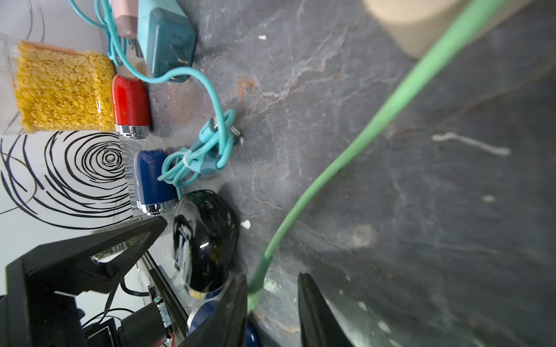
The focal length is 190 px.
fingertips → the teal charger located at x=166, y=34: 16 cm.
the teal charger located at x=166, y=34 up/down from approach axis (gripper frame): 11 cm up.
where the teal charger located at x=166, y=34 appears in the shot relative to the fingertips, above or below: Above.
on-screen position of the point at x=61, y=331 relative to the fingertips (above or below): Below.
